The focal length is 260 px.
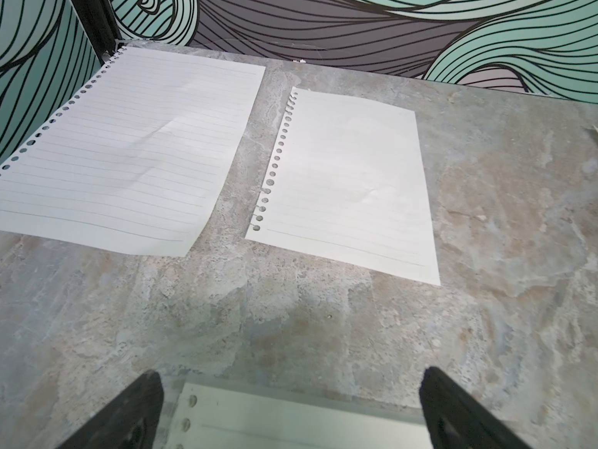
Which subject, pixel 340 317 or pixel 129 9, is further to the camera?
pixel 129 9

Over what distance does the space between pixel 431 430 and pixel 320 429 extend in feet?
0.224

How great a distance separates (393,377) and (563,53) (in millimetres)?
461

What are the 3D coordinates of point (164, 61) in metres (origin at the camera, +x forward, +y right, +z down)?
(0.319, -0.167, -0.189)

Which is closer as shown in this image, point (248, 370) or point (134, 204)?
point (248, 370)

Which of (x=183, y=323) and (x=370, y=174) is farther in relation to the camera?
(x=370, y=174)

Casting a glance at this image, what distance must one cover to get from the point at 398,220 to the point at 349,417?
0.137m

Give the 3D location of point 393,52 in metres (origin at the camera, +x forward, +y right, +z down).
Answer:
(0.357, 0.128, -0.218)

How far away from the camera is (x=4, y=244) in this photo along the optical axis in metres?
0.173

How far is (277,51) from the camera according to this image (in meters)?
0.361

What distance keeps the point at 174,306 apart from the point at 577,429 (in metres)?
0.242

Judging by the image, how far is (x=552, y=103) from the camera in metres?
0.344

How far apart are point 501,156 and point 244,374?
1.011ft

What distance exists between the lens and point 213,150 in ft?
0.788

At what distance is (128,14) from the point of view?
1.091ft

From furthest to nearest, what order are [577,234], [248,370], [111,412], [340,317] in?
1. [577,234]
2. [340,317]
3. [248,370]
4. [111,412]

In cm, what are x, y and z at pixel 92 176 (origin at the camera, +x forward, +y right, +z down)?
(21.0, -17.1, -3.7)

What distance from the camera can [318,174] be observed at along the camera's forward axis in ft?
0.769

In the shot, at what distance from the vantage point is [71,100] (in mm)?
258

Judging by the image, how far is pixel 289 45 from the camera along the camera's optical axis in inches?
14.00

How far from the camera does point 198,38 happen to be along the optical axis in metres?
0.355

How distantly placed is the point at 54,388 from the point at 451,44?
19.63 inches

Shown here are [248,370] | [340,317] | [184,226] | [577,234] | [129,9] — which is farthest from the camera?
[129,9]
